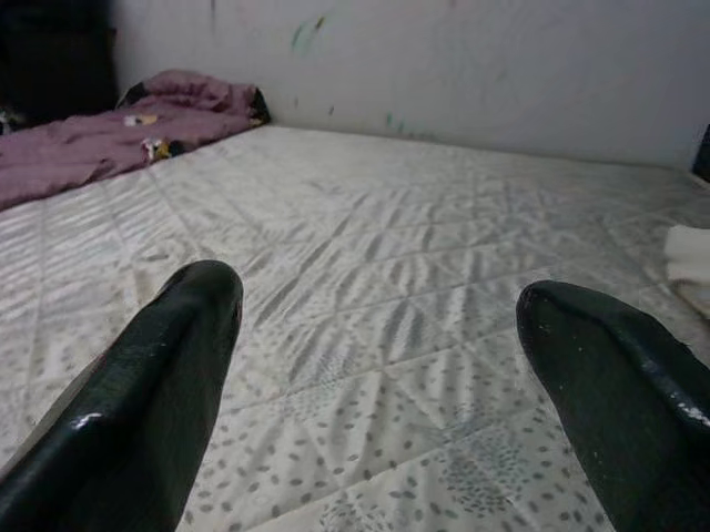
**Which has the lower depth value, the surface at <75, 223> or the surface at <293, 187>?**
The surface at <75, 223>.

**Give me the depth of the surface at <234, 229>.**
Roughly 70.7 centimetres.

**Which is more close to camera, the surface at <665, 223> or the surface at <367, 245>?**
The surface at <367, 245>.

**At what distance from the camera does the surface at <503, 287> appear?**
Roughly 59.1 centimetres.

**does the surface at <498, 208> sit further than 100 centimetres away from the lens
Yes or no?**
No.

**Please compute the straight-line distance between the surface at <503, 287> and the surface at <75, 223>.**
Roughly 64.9 centimetres.

